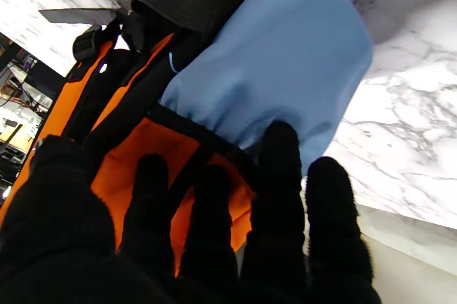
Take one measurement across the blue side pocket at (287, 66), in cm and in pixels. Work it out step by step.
Actual size ≈ 7.5 cm
Endpoints: (228, 20), (345, 111)
Size in pixels = √((345 - 228)² + (111 - 20)²) = 148 px
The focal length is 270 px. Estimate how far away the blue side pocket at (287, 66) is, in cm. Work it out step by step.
Depth = focal length · actual size / size in pixels = 270 · 7.5 / 148 = 13.7 cm
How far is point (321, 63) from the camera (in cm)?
13.0
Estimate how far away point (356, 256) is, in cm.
9.9
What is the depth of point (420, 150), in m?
0.249
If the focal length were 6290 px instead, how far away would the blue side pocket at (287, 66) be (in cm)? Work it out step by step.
Depth = focal length · actual size / size in pixels = 6290 · 7.5 / 148 = 318.8 cm
